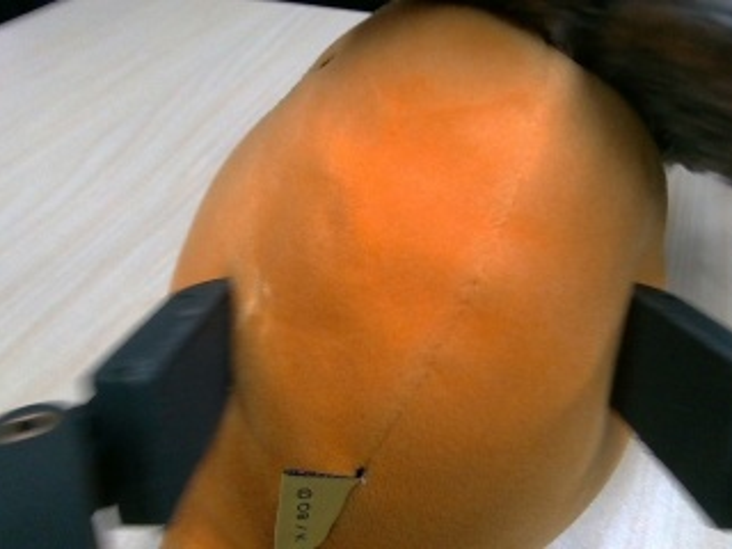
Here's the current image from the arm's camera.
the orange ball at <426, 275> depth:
7.0 cm
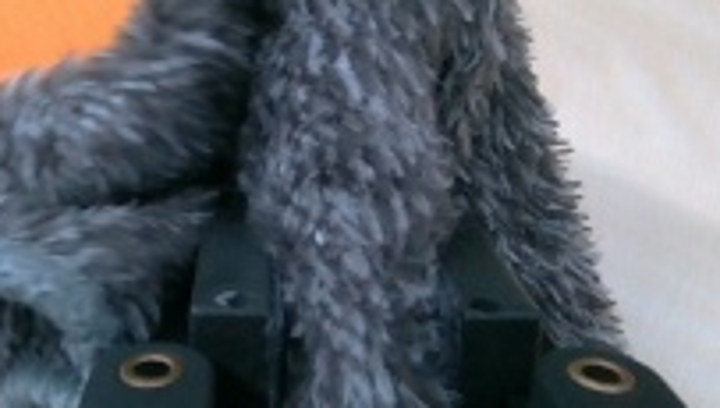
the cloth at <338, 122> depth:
8.0 cm
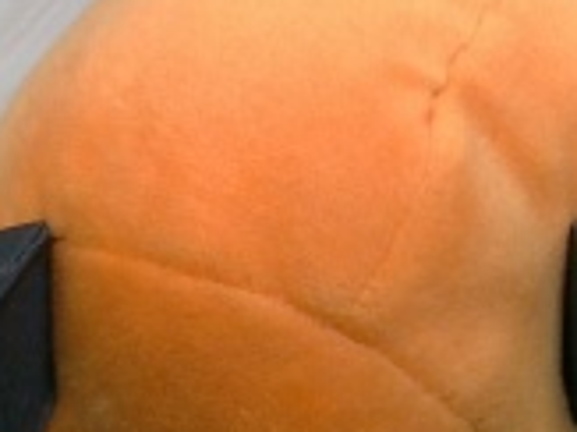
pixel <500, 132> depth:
9.5 cm
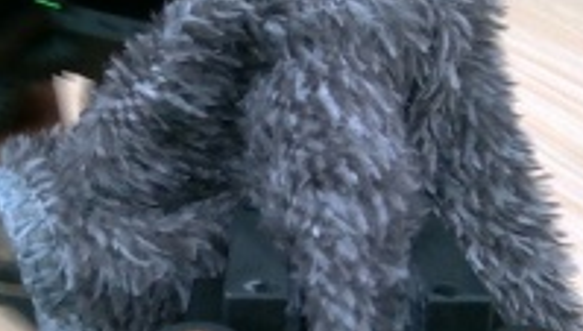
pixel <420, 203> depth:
9.1 cm
